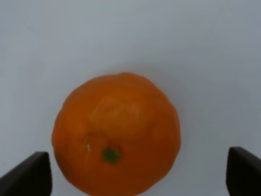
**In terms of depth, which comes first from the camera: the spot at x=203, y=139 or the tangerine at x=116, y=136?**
The tangerine at x=116, y=136

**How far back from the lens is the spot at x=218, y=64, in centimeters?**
16.4cm

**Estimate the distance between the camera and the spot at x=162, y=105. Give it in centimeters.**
12.5cm

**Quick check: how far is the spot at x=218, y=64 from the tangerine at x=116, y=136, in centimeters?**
9.4cm

